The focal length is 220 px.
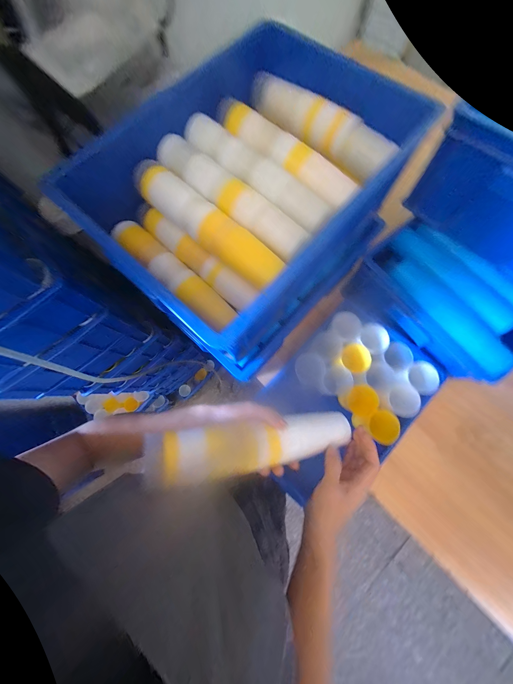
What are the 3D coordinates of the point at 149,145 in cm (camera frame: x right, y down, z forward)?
(-17.6, -32.4, 36.8)

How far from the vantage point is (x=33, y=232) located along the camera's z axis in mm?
496

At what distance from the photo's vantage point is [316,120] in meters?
0.392

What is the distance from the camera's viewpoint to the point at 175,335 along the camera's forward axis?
0.747m

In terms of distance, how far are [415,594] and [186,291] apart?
5.626 ft

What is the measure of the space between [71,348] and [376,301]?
0.649m

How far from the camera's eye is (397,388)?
1.610 feet

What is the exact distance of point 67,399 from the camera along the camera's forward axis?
3.603 feet

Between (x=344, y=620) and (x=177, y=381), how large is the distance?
137.0 cm

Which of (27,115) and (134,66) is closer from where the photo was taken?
(27,115)

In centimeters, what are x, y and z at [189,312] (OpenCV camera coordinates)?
(-11.8, -5.2, 39.1)

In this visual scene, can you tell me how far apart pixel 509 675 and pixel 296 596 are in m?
1.730

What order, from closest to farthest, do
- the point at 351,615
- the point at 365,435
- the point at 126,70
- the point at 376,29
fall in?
the point at 365,435 → the point at 126,70 → the point at 376,29 → the point at 351,615

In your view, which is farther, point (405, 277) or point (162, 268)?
point (405, 277)

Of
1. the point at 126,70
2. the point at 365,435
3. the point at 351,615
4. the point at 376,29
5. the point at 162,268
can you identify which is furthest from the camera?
the point at 351,615

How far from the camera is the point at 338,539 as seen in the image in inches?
44.97

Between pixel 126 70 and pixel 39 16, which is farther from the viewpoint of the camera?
pixel 126 70

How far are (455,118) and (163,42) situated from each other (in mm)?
662

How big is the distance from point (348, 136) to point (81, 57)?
49.0 centimetres

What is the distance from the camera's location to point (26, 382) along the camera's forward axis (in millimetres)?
446

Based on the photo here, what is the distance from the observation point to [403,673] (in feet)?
3.344

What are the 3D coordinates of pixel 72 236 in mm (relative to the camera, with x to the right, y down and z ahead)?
(-454, -260, 551)

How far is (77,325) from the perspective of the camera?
0.428 meters
